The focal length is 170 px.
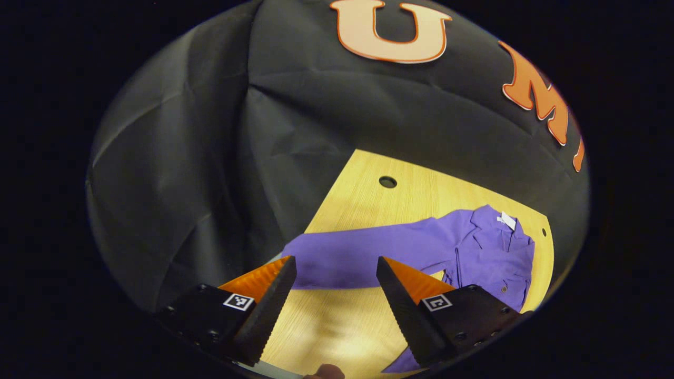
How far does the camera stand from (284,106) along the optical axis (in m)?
0.58

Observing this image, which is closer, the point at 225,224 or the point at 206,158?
the point at 206,158

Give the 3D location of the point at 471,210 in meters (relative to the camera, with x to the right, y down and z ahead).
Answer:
(0.420, 0.064, 0.400)

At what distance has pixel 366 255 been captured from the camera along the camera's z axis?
0.31 metres

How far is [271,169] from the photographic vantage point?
2.460 ft

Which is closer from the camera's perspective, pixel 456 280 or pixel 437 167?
pixel 456 280

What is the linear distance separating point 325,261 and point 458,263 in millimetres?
296

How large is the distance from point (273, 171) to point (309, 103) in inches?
15.52

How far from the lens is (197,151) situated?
0.41 m

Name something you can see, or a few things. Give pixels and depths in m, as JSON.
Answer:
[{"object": "wooden desk", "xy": [368, 200], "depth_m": 0.440}, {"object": "purple garment", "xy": [474, 252], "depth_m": 0.291}]

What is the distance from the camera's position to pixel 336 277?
0.27 m

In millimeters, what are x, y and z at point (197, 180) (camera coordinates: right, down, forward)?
(-501, -48, 449)

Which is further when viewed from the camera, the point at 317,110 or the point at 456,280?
the point at 317,110

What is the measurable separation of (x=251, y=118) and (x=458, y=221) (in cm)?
86.7

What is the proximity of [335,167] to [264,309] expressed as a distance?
27.51 inches

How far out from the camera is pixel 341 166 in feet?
2.38

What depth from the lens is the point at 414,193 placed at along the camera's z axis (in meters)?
0.47

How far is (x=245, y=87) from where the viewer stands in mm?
483
